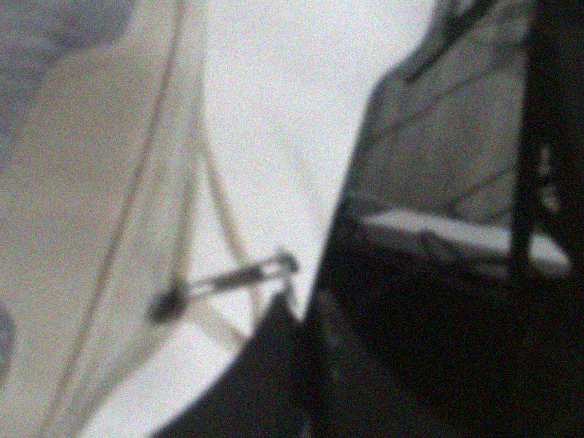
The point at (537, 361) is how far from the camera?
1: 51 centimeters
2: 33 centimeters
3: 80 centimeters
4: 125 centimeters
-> 2
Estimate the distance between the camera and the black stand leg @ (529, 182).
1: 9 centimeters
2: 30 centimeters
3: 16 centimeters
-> 2
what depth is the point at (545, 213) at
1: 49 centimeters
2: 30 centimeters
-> 2
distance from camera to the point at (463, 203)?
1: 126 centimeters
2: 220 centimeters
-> 1
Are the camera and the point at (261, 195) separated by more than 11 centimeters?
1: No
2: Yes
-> 2
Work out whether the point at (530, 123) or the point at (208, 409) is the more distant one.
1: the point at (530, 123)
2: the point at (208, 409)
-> 1
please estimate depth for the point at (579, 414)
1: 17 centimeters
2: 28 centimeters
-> 2
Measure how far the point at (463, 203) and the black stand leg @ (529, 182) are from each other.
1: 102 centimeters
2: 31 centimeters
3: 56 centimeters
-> 1
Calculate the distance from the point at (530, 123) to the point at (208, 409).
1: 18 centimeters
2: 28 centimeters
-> 2
